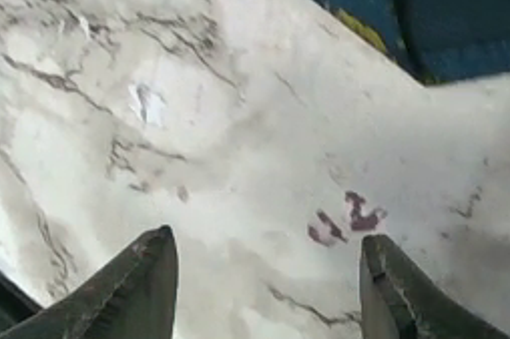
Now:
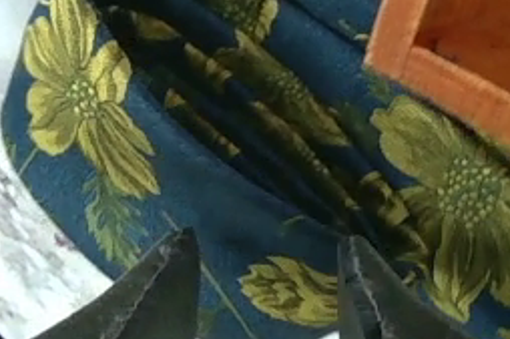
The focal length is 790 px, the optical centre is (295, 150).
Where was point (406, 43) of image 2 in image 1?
out of view
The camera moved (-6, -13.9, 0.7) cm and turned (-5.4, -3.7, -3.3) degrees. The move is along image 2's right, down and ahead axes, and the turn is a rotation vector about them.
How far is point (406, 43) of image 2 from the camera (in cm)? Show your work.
Same point in image 1: out of view, so can't triangulate
Depth by eye ≈ 11.0 cm
